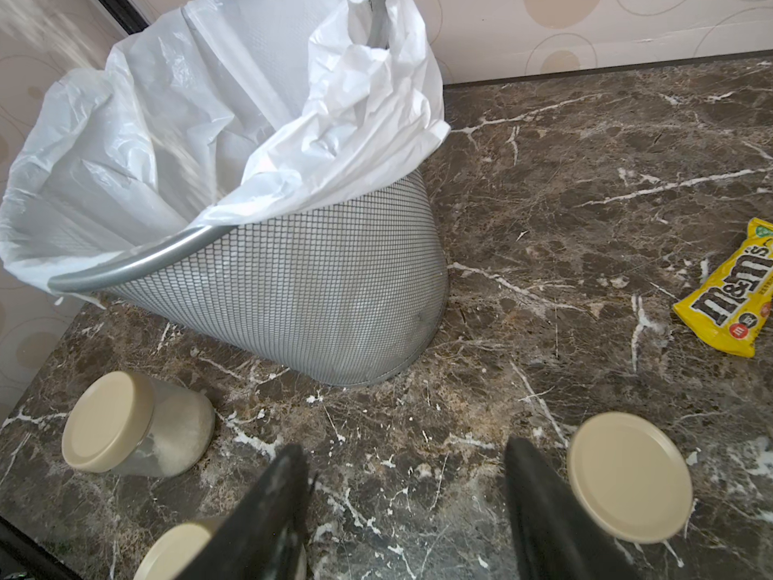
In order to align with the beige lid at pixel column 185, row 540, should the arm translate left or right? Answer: left
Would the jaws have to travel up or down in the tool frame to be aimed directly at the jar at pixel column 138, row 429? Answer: down
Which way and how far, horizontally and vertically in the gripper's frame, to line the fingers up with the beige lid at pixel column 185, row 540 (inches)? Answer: 6.3 in to the left, 7.9 in down
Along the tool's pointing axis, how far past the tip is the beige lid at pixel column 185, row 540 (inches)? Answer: approximately 3.3 in
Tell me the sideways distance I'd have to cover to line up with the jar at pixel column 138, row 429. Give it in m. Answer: 0.249 m to the left
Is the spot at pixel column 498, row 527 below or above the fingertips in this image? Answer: below
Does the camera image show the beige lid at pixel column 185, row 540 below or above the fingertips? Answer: below
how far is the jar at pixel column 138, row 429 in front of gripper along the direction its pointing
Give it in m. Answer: approximately 0.168 m
